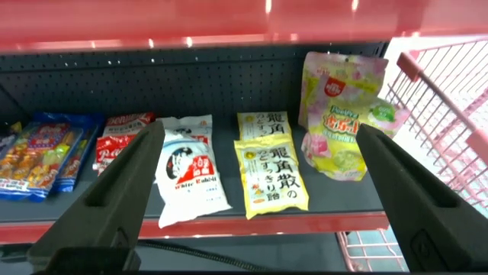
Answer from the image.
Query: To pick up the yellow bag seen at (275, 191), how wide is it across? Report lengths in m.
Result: 0.105m
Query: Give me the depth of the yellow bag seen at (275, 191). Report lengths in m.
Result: 0.434m
